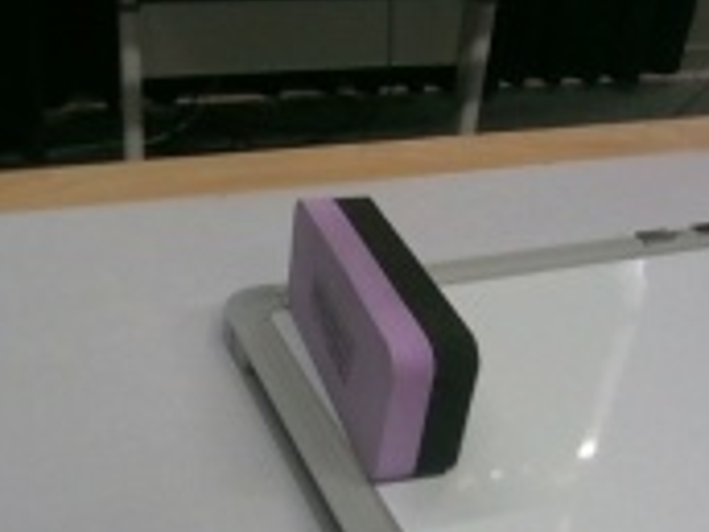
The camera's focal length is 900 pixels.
Question: How far would I have to move to get from the surface at (504, 455) to the surface at (628, 72) in a straight line? [metres]
Answer: ~2.68 m

Question: How far would I have to move to get from the surface at (72, 129) to the surface at (319, 92) in a straight line? [metres]
Answer: ~0.66 m

Question: How far would I have to move to get from the surface at (191, 35) to the surface at (558, 212) in a straight line? [metres]
Answer: ~1.54 m

Question: Which one is closer to the lens, the surface at (628, 72) or the surface at (191, 35), in this image?
Answer: the surface at (191, 35)

Question: So how far away from us is the surface at (558, 212) in this picture? [metres]
Answer: ~0.48 m

